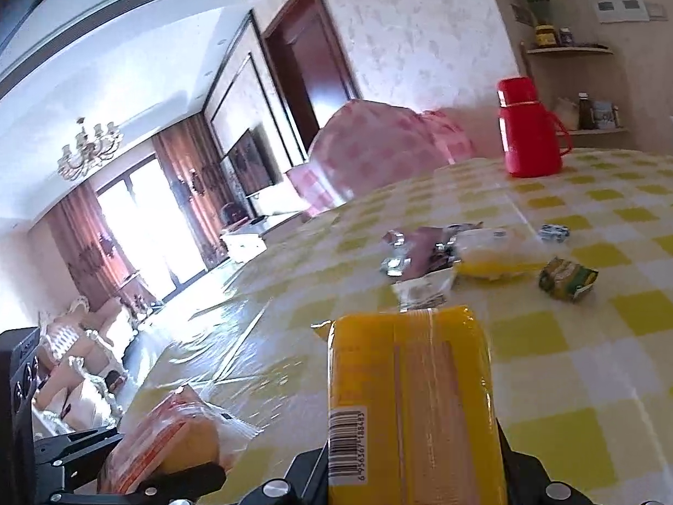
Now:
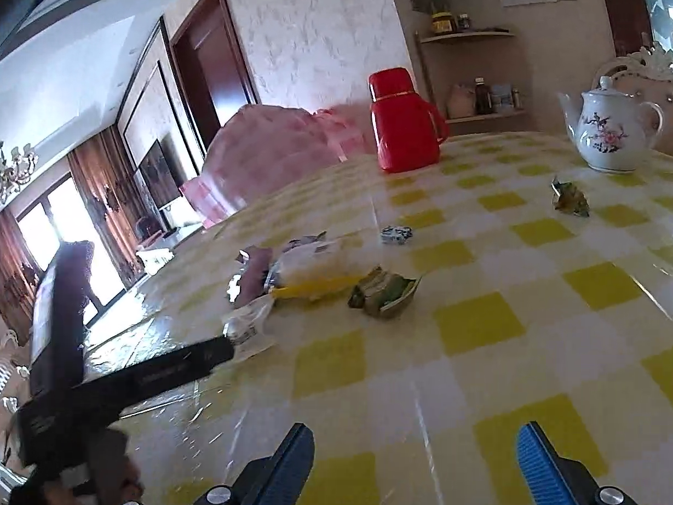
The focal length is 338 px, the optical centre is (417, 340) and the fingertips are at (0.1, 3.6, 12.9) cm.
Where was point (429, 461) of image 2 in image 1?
[642, 415]
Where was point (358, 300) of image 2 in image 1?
[548, 283]
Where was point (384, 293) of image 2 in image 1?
[570, 279]
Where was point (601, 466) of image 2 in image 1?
out of view
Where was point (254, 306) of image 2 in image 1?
[432, 279]
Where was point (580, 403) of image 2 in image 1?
out of view
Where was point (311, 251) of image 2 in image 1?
[489, 235]
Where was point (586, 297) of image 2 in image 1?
out of view
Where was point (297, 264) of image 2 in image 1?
[476, 244]
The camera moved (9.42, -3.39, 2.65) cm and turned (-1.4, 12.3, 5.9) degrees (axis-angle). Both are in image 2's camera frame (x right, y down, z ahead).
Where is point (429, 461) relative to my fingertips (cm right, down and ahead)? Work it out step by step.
Same point in image 1: (642, 415)
Lens distortion: too large to triangulate
Depth by eye ≈ 16.7 cm
Right of the camera ≈ 0.6 cm
Down from the camera ≈ 6.2 cm
Offset = (right, down, depth) − fingertips = (0.6, 6.2, 16.7) − (0.1, 3.6, 12.9) = (0.5, 2.6, 3.8) cm
Between the fingers? no
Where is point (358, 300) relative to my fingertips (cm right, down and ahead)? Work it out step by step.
Same point in image 1: (548, 283)
Lens distortion: too large to triangulate
Depth by eye ≈ 27.3 cm
Right of the camera = (x − centre x) × depth / focal length = (358 − 417) × 27.3 / 338 = -4.8 cm
Down from the camera = (y − centre y) × depth / focal length = (300 − 340) × 27.3 / 338 = -3.2 cm
Offset = (right, down, depth) − fingertips = (-4.8, -3.2, 27.3) − (0.1, 3.6, 12.9) = (-4.9, -6.8, 14.4) cm
Between the fingers? no
